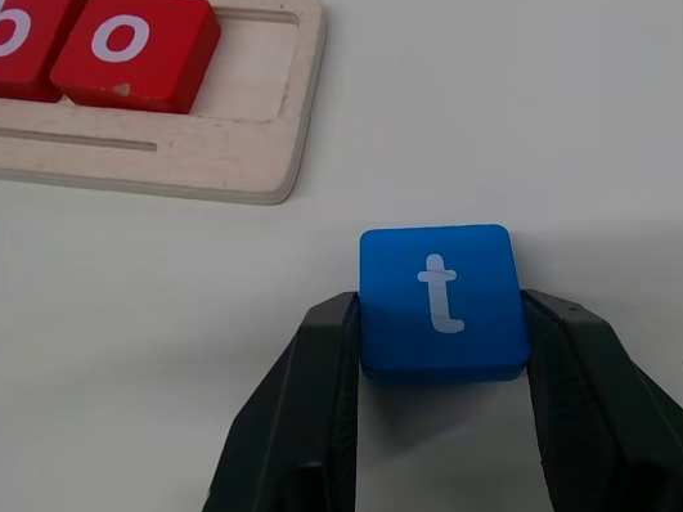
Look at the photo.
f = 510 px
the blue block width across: 1.2 inches
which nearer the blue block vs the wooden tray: the blue block
